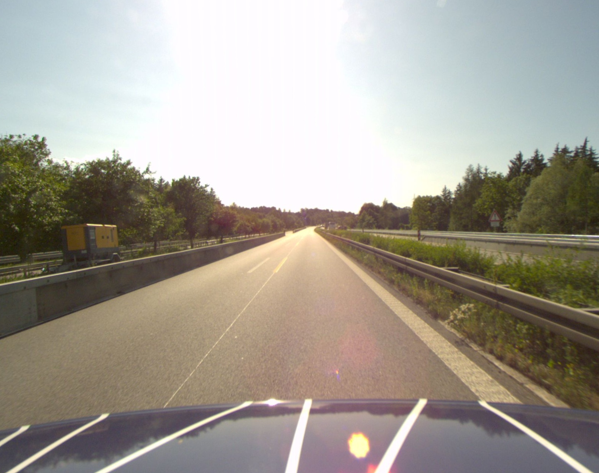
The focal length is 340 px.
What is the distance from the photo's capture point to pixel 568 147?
223 feet

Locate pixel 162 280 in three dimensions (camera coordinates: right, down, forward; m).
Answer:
(-4.33, 1.39, 10.88)

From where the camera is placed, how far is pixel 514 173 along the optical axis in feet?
233

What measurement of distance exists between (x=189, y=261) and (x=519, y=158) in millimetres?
79099

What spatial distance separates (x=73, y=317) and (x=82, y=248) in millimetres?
7795

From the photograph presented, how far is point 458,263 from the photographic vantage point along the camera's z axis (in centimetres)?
690

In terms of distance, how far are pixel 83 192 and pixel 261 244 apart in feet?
53.4

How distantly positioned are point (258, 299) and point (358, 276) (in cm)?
390

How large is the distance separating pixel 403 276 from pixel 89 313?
7259mm

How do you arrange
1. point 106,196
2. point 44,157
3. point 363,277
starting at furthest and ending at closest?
point 44,157, point 106,196, point 363,277

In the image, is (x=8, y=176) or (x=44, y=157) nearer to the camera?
(x=8, y=176)

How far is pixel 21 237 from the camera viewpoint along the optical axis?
12.9 meters

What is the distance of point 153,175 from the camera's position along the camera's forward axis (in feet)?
68.4

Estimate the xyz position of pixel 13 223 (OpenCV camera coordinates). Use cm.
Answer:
(-1054, -49, 1281)

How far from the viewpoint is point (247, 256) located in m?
20.7

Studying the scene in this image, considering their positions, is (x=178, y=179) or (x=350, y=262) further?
(x=178, y=179)

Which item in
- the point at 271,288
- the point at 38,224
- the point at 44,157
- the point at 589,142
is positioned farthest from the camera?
the point at 589,142

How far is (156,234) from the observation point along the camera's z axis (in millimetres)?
24884

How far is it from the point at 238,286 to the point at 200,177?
97.1 ft

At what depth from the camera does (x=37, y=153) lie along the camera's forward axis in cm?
3864

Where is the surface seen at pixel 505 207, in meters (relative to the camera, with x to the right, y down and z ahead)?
(23.51, -3.33, 37.99)

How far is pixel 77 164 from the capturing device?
63.6 ft

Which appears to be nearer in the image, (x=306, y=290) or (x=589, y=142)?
(x=306, y=290)
